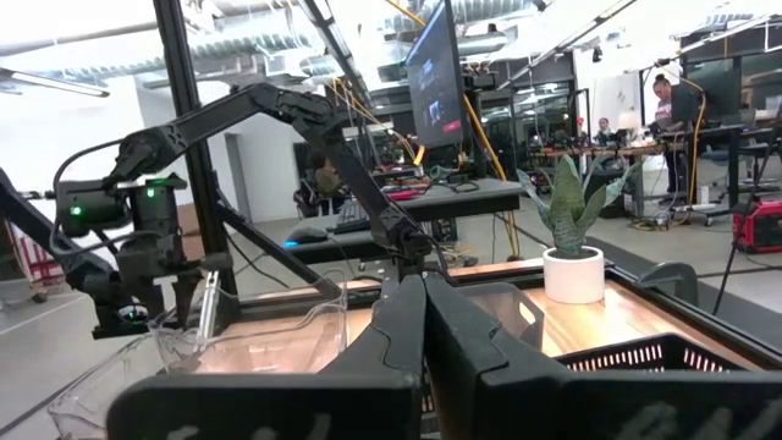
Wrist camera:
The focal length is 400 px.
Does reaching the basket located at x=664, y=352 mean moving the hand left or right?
Should be right.
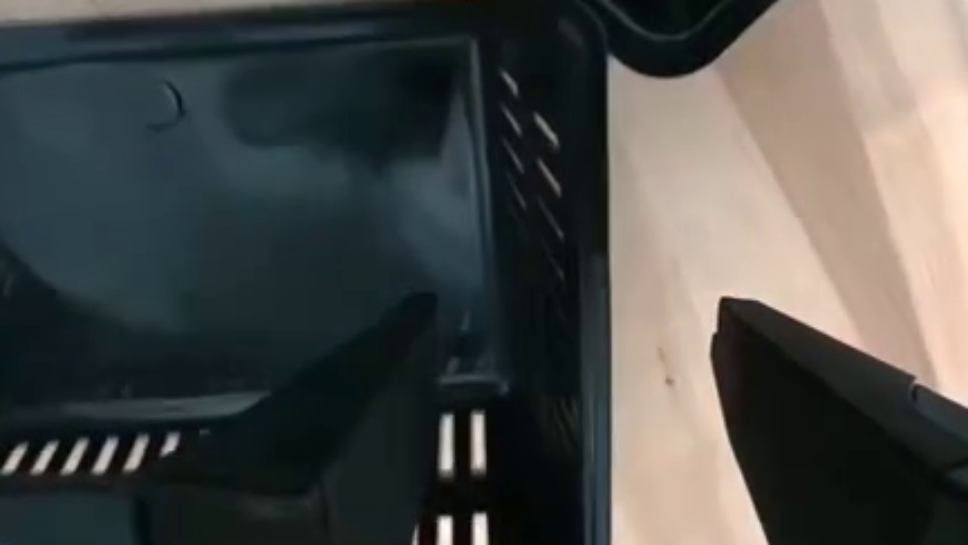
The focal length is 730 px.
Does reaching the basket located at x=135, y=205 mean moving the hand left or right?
Should be left.
